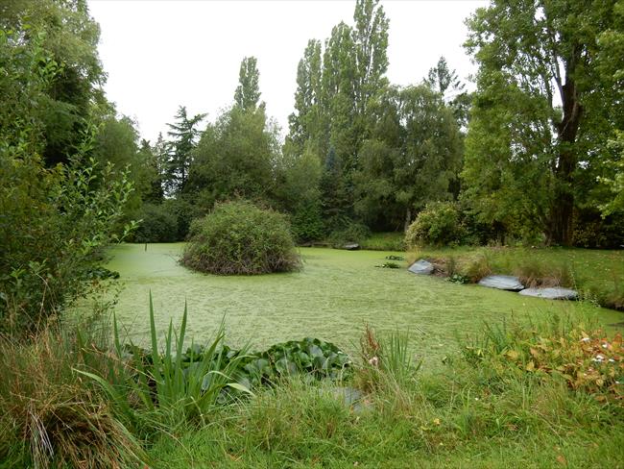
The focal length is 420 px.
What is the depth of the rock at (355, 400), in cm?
238.5
